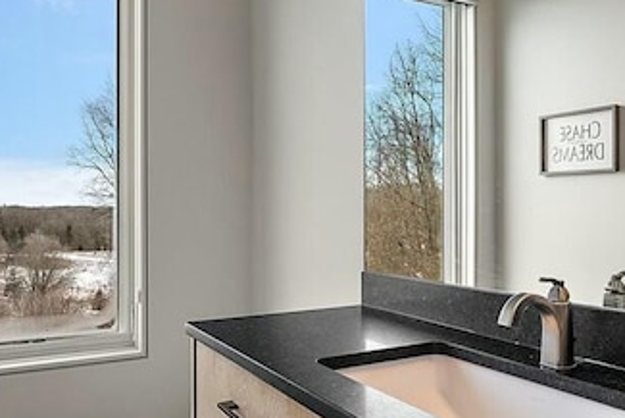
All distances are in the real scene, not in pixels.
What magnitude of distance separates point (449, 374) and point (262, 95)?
1484 mm

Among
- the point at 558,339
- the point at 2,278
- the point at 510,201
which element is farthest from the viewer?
the point at 2,278

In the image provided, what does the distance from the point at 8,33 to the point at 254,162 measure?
3.35ft

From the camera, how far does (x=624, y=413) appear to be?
0.96 metres

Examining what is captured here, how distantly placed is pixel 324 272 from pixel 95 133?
1.03 metres

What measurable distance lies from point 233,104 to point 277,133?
0.91ft

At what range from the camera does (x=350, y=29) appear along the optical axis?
1927 mm

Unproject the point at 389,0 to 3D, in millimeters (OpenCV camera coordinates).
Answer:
(218, -594, 1764)

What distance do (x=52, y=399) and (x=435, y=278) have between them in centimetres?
144

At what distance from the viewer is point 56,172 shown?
2.25 metres

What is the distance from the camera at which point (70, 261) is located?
89.6 inches

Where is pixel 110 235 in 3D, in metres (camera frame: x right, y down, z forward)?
(-0.78, 0.10, 2.35)

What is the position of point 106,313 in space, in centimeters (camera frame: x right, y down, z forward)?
(-79, 40, 234)

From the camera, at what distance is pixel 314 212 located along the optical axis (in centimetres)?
212

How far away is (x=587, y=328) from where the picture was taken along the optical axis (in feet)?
3.89

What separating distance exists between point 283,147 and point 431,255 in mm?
892

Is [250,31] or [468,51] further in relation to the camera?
[250,31]

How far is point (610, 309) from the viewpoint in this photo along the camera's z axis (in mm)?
1159

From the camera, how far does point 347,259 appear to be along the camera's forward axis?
6.41ft

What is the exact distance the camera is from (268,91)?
2.41 meters

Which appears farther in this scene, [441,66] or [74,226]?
[74,226]

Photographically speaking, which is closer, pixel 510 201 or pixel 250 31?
pixel 510 201

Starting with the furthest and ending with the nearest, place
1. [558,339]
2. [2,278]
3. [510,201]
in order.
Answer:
1. [2,278]
2. [510,201]
3. [558,339]
